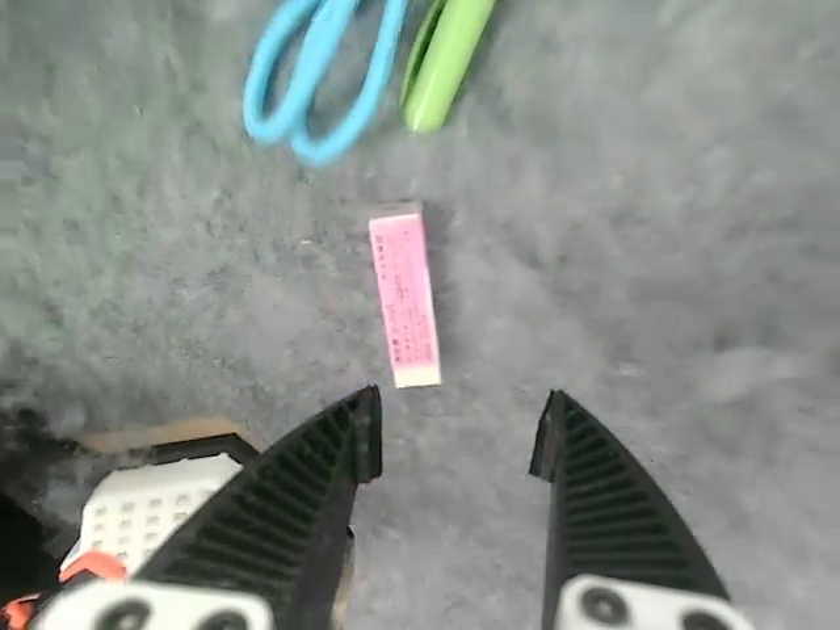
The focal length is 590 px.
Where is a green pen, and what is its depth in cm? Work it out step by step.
Position in the image: (446, 54)
Edges: (412, 48), (467, 71)
Apparent span = sqrt((467 - 412)^2 + (71 - 48)^2) = 60 px
True span: about 1.7 cm
Distance from the camera = focal length * true span / apparent span = 590 * 1.7 / 60 = 16.7 cm
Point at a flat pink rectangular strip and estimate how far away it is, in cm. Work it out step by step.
Position in the image: (404, 299)
Edges: (380, 300), (431, 292)
Apparent span = sqrt((431 - 380)^2 + (300 - 292)^2) = 52 px
True span: about 1.6 cm
Distance from the camera = focal length * true span / apparent span = 590 * 1.6 / 52 = 18.2 cm
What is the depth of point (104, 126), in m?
0.178
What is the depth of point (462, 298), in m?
0.199
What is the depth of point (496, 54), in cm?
16.8
